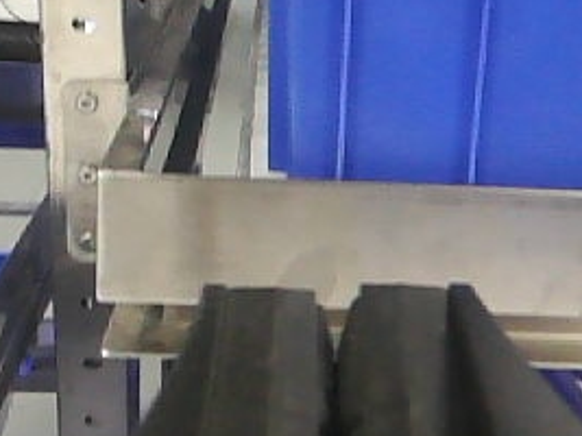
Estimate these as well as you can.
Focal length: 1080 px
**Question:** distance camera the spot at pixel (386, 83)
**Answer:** Approx. 526 mm.

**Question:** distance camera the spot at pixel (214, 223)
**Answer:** Approx. 538 mm.

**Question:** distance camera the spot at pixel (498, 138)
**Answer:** Approx. 538 mm.

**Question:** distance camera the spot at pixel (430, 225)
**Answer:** Approx. 538 mm.

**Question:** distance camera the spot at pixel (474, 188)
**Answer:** Approx. 532 mm.

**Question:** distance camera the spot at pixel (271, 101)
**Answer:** Approx. 547 mm.

